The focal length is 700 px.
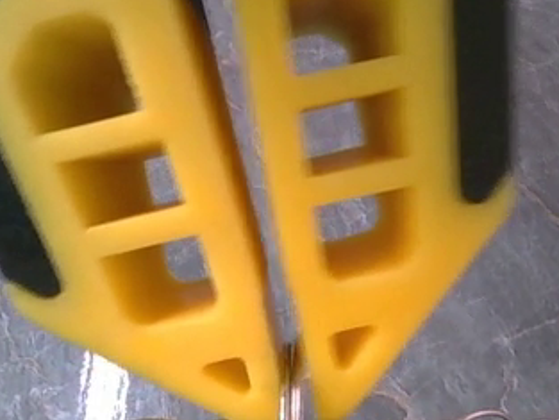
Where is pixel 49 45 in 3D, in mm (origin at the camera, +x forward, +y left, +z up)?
(68, 22, 16)

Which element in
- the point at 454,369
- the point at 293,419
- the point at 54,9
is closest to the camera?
the point at 54,9

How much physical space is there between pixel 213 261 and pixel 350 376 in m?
0.023

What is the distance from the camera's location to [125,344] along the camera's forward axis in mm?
80

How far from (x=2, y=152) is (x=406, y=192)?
0.138 ft

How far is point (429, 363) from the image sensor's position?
23.8cm

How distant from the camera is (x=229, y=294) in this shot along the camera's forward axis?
78mm

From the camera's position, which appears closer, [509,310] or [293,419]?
[293,419]

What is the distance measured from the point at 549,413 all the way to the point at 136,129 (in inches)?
7.87

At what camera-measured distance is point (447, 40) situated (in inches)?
2.69

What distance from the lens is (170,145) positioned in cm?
7.1

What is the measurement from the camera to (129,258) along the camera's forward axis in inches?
3.17

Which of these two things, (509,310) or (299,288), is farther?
(509,310)

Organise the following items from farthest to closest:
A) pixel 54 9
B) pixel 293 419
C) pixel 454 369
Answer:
1. pixel 454 369
2. pixel 293 419
3. pixel 54 9

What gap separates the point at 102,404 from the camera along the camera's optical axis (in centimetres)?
24.6

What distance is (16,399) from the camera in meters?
0.252

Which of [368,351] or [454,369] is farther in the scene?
[454,369]

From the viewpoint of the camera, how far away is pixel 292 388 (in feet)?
0.283

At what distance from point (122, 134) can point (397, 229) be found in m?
0.033

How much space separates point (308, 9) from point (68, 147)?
0.029 meters

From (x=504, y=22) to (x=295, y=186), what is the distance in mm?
26

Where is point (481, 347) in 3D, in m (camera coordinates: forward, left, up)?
(0.239, -0.070, -0.048)

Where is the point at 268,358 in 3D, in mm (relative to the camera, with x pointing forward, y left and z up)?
(82, 1, -18)
